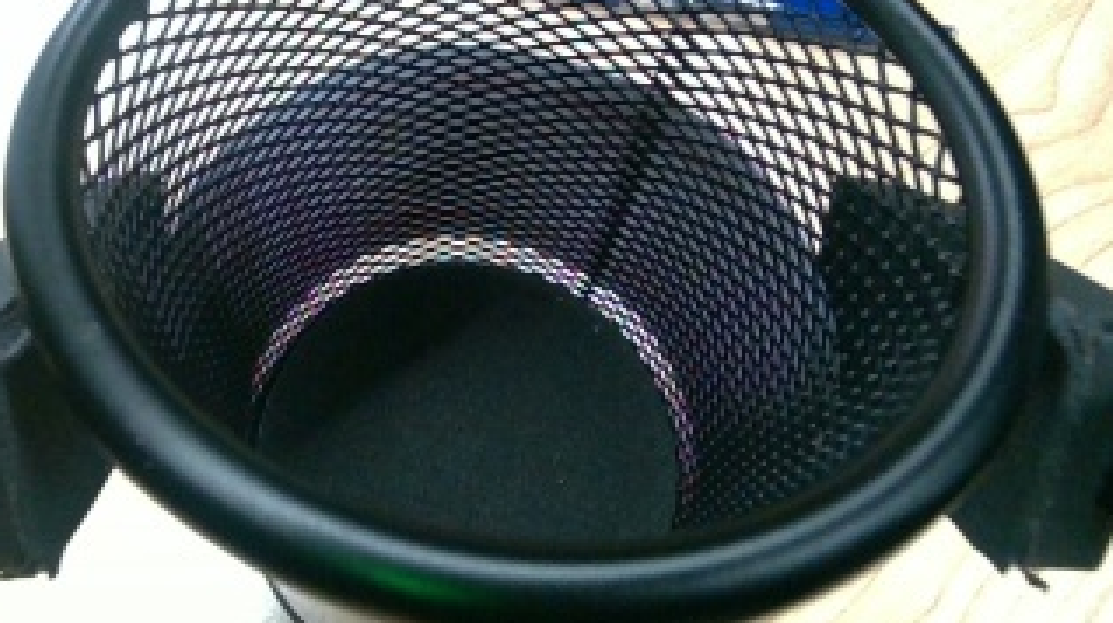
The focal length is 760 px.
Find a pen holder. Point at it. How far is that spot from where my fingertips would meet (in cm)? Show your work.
Where the fingertips would meet: pixel (512, 238), depth ≈ 11.2 cm
Pen holder: pixel (530, 264), depth ≈ 14.9 cm
Forward = object depth - fingertip depth = 14.9 - 11.2 = 3.7 cm
Right of the fingertips ≈ 0.7 cm
Down from the fingertips ≈ 0.6 cm
Total distance = sqrt(forward^2 + right^2 + down^2) = sqrt(3.7^2 + 0.7^2 + 0.6^2) = 3.8 cm
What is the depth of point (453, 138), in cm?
12.8
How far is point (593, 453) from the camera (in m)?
0.126
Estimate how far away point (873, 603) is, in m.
0.140
